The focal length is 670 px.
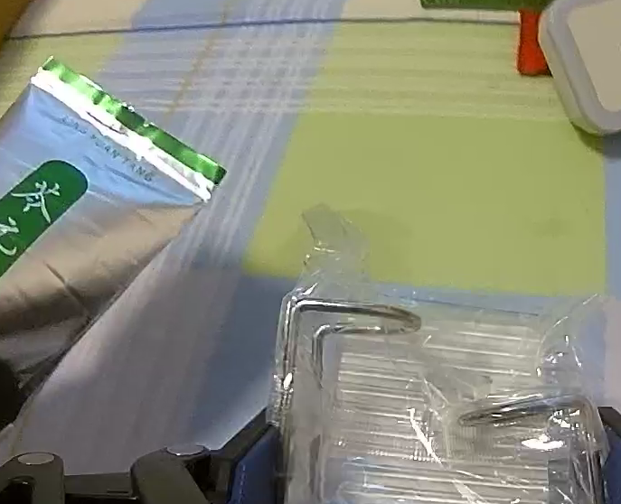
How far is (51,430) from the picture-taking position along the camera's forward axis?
0.256 metres

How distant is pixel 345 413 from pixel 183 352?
0.489ft

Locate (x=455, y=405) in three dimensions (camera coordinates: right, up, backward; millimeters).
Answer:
(27, -29, -125)

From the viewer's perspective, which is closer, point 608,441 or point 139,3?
point 608,441

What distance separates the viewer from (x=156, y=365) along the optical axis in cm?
26.4

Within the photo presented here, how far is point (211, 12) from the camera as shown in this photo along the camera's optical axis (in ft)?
1.330

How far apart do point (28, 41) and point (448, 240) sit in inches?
13.60

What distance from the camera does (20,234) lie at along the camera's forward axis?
18.7 cm

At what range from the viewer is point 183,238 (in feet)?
0.986

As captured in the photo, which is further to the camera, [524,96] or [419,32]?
[419,32]

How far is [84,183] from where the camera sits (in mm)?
199

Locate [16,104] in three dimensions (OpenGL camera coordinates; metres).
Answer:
(-0.101, 0.049, -0.211)

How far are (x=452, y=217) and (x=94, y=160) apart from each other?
14.7 centimetres

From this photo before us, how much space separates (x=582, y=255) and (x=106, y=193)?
0.586 feet

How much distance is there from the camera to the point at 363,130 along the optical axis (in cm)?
31.6

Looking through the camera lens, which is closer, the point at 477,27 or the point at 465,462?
the point at 465,462

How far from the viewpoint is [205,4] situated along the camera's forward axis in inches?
16.27

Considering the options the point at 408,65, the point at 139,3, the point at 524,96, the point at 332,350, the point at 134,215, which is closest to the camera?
the point at 332,350

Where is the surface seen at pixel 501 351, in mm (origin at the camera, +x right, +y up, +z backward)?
(37, -20, -127)

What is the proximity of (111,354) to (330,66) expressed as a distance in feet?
0.605

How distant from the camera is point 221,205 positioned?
307mm

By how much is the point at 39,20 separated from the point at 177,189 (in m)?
0.333

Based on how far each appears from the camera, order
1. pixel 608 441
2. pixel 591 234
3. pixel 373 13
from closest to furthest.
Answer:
pixel 608 441 < pixel 591 234 < pixel 373 13
